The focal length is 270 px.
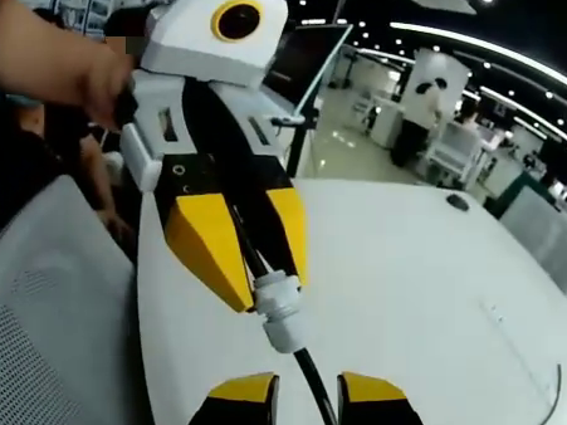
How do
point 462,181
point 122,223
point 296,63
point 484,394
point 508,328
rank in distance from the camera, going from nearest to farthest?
point 484,394 < point 508,328 < point 296,63 < point 122,223 < point 462,181

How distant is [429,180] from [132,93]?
3450mm

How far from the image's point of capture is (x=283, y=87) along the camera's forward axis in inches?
24.45

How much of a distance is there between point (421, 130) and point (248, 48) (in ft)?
11.718

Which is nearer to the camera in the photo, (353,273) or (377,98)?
(353,273)

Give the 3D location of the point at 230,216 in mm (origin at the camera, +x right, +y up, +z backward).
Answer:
(-23, -2, -114)

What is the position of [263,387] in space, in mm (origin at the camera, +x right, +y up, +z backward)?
(-8, -62, -79)

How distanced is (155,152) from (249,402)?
0.106m

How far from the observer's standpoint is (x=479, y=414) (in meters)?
0.212

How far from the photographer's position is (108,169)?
2.869 ft

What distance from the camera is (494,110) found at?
2.409 m

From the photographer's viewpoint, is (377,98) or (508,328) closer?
(508,328)

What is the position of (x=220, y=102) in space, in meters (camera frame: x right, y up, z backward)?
(-0.038, 0.067, -0.149)

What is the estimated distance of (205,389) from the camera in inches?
8.65

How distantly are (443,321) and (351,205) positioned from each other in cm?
33.0

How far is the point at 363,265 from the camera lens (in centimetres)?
43.4

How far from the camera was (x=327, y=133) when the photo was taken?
152.08 inches

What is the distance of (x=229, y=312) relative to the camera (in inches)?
12.13

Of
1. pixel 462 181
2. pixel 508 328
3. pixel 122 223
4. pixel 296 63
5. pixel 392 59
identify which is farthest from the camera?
pixel 392 59

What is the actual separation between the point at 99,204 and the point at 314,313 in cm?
71.0

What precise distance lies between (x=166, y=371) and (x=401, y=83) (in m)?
5.924

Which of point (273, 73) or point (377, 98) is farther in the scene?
point (377, 98)

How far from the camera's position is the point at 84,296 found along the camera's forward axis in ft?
0.722
